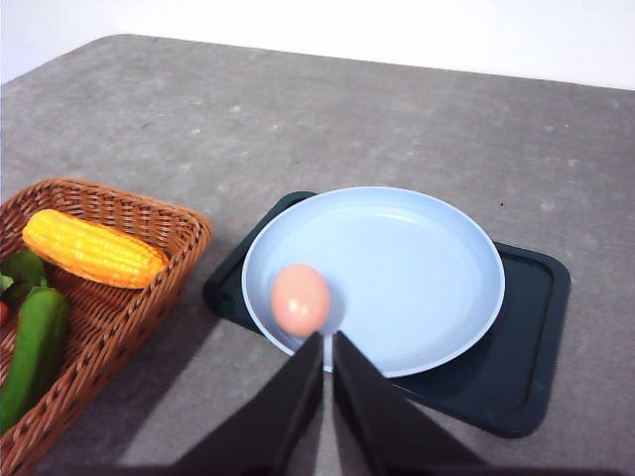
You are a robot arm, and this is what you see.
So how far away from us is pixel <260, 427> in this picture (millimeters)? 75 millimeters.
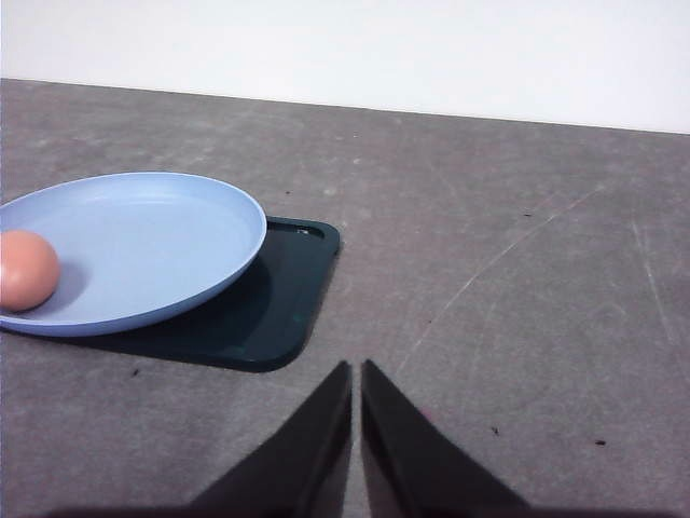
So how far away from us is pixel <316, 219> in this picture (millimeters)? 427 millimeters.
